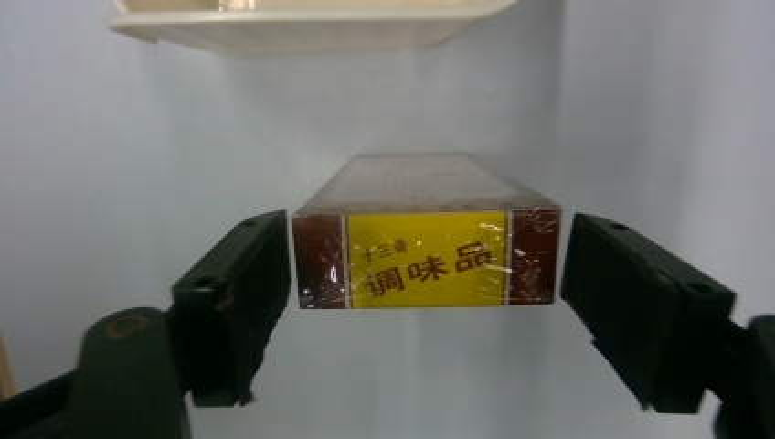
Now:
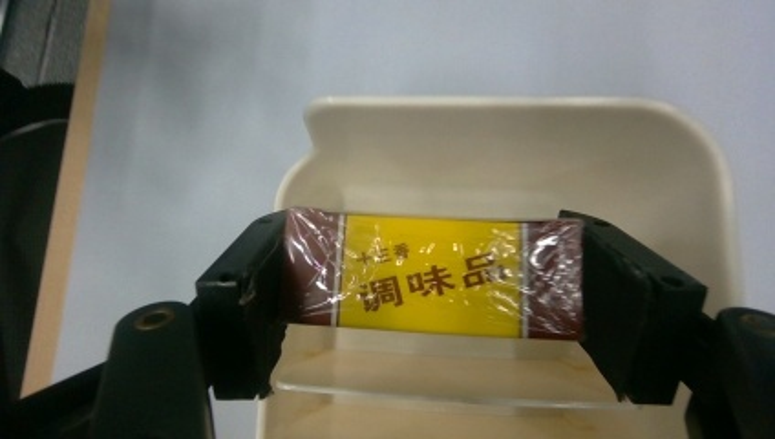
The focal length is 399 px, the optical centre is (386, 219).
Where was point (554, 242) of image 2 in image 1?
moved
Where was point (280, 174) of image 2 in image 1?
out of view
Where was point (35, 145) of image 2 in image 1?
out of view
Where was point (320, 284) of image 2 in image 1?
moved
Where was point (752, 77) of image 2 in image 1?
out of view
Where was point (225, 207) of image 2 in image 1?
out of view
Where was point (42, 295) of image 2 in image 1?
out of view
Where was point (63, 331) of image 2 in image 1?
out of view
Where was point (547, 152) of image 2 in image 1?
out of view
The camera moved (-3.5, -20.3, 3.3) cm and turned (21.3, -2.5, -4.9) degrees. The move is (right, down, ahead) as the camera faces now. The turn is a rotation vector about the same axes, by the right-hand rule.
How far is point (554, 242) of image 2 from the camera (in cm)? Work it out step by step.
Match in image 1: it moved, so can't triangulate
Depth ≈ 7.4 cm
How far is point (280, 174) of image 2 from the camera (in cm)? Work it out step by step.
Match in image 1: out of view, so can't triangulate
Depth ≈ 21.8 cm
